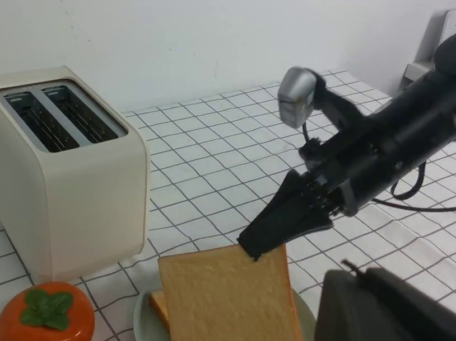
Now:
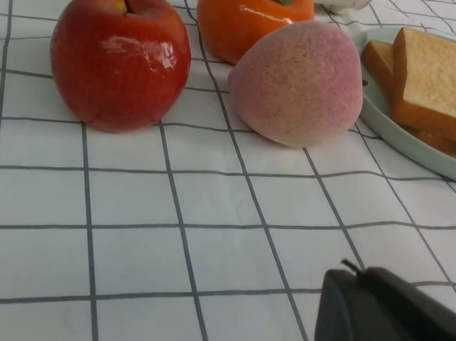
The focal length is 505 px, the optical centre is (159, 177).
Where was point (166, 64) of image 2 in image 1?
out of view
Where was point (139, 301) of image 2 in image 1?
out of view
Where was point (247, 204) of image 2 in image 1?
out of view
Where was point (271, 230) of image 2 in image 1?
out of view
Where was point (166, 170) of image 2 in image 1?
out of view
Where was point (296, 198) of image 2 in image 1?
out of view
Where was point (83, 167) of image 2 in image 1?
out of view
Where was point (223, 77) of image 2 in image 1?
out of view
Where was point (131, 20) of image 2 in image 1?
out of view
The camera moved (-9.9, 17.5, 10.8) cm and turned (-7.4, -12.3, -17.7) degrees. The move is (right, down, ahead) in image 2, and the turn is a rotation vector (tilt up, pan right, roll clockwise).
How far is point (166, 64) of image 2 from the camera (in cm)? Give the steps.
Match in image 1: out of view, so can't triangulate
Estimated depth ≈ 26.5 cm
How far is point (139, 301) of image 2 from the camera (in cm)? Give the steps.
Match in image 1: out of view, so can't triangulate
Estimated depth ≈ 22.9 cm
